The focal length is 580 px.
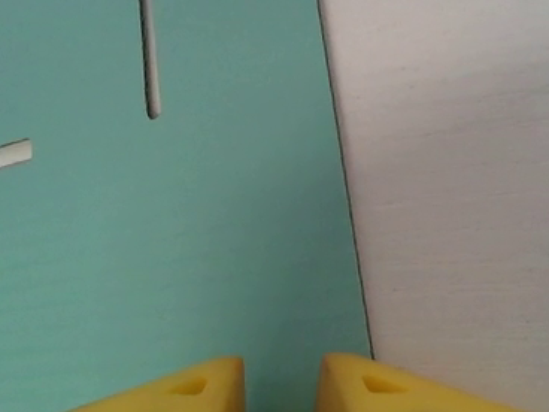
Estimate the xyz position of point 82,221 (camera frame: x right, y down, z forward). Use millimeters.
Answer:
(-38, 3, 117)

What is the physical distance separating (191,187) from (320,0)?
0.040 metres

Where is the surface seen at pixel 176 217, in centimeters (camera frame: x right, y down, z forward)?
(-1.8, 0.2, 10.7)

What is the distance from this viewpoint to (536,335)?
0.078 m

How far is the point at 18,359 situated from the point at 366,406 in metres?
0.080

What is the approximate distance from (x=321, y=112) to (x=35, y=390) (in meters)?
0.081

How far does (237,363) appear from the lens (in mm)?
89

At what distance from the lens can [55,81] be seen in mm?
122

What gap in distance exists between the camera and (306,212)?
3.78 inches

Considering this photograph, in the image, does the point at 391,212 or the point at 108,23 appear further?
the point at 108,23

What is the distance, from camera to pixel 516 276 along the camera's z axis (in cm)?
7.9

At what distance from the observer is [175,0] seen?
0.362ft

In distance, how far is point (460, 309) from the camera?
0.083 metres

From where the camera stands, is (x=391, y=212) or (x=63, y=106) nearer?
(x=391, y=212)

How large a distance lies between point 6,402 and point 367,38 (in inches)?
4.05

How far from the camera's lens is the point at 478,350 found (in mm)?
81

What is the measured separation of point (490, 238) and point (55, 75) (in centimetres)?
9.3

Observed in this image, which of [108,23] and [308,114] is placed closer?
[308,114]

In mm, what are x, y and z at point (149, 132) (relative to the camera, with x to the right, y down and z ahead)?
(-24, -14, 111)

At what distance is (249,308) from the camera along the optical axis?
0.100 m
